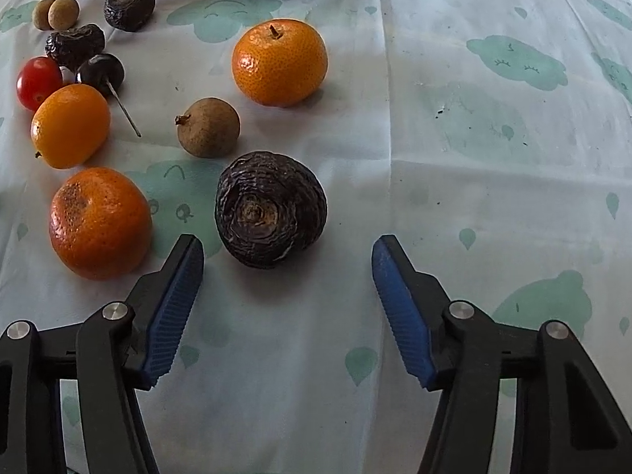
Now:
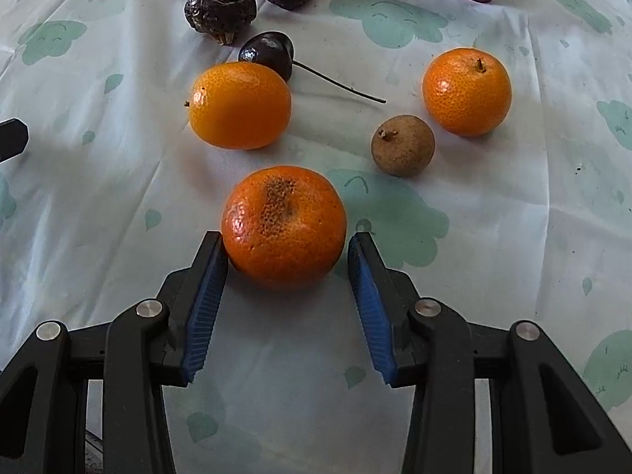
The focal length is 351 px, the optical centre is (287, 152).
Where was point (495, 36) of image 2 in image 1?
[334, 3]
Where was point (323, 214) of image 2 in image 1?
[106, 197]
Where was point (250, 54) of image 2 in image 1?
[79, 78]
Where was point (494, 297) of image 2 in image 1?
[330, 265]
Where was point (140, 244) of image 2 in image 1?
[16, 254]
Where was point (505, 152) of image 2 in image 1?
[337, 113]
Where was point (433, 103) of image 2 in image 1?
[238, 81]
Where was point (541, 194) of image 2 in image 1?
[381, 148]
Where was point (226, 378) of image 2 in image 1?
hidden
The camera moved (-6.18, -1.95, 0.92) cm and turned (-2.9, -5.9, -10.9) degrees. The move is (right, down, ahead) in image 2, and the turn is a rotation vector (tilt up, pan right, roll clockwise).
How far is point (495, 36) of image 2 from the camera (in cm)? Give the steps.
Same point in image 1: (334, 3)
Lens distortion: too large to triangulate
Depth ≈ 18.0 cm
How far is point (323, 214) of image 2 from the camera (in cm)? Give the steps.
Same point in image 1: (106, 197)
Lens distortion: too large to triangulate
Depth ≈ 10.3 cm
